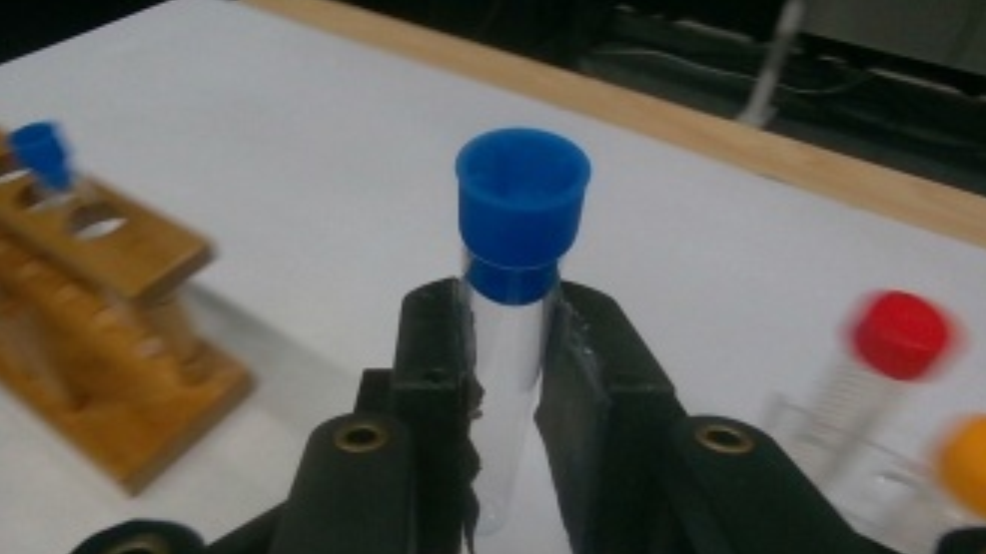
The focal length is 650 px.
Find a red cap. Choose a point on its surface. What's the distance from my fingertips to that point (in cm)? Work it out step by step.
Where the fingertips would meet: pixel (490, 339), depth ≈ 11.2 cm
Red cap: pixel (900, 333), depth ≈ 14.8 cm
Ahead = object depth − fingertip depth = 14.8 − 11.2 = 3.6 cm
Right of the fingertips ≈ 9.7 cm
Down from the fingertips ≈ 0.1 cm
Straight-line distance = √(ahead² + right² + down²) = √(3.6² + 9.7² + 0.1²) = 10.3 cm
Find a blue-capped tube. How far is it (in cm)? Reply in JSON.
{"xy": [522, 166], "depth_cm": 6.9}
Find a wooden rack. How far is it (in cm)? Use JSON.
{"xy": [46, 282], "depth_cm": 31.8}
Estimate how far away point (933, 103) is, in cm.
174.4
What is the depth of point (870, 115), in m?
1.703
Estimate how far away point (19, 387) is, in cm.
27.3
